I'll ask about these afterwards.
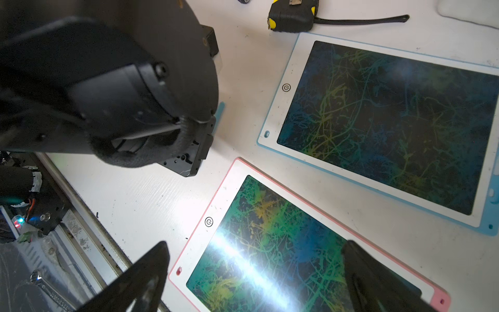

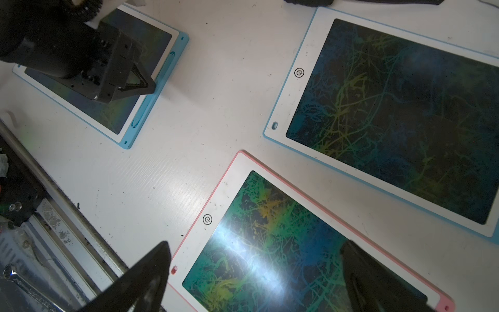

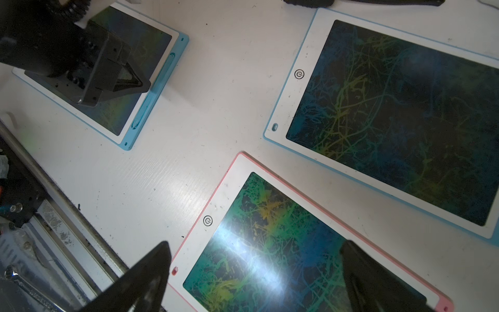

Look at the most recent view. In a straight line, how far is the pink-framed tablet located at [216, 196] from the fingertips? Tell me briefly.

14.4 cm in a straight line.

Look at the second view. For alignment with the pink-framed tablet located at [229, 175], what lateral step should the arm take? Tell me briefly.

Roughly 3.0 cm left for the pink-framed tablet located at [229, 175].

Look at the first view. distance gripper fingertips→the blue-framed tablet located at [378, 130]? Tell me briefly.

Around 22.8 cm, I'd say.

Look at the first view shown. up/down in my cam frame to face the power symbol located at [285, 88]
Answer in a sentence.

Shift up, then it points at the power symbol located at [285, 88].

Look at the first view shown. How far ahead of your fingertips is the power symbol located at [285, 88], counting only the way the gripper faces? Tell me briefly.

22.0 cm more.

